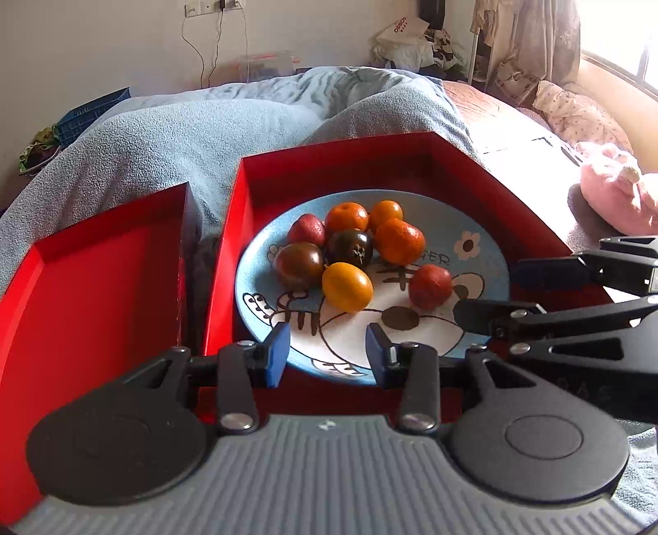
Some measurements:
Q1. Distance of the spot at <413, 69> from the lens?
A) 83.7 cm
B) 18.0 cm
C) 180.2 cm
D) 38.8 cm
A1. C

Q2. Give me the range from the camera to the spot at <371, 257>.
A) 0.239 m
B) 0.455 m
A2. A

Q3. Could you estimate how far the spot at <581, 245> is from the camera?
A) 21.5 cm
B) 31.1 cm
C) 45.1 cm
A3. C

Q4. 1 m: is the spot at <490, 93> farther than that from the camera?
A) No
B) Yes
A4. B

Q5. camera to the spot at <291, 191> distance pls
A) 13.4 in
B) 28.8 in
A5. A

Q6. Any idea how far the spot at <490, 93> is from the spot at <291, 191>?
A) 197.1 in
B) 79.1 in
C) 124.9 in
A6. B

